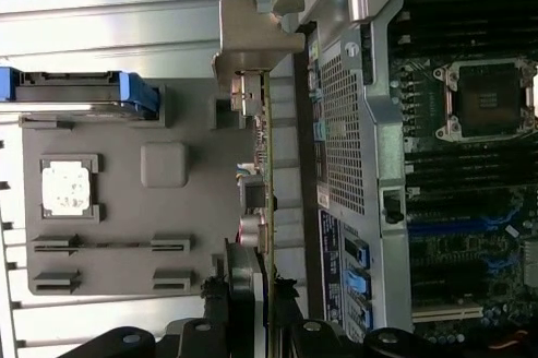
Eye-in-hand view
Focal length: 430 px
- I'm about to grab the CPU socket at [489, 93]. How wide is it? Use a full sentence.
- The CPU socket at [489, 93] measures 8.2cm across.
